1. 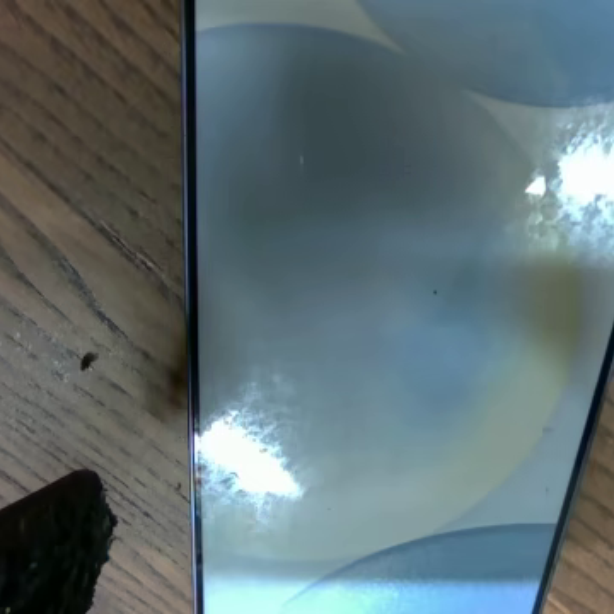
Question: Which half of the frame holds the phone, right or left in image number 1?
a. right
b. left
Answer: a

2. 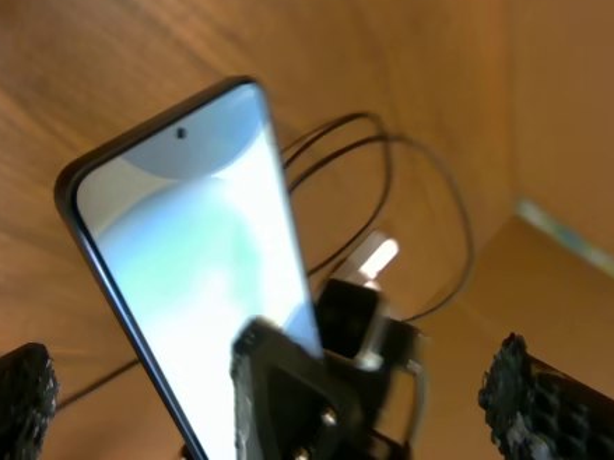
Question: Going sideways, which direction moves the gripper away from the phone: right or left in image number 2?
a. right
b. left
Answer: a

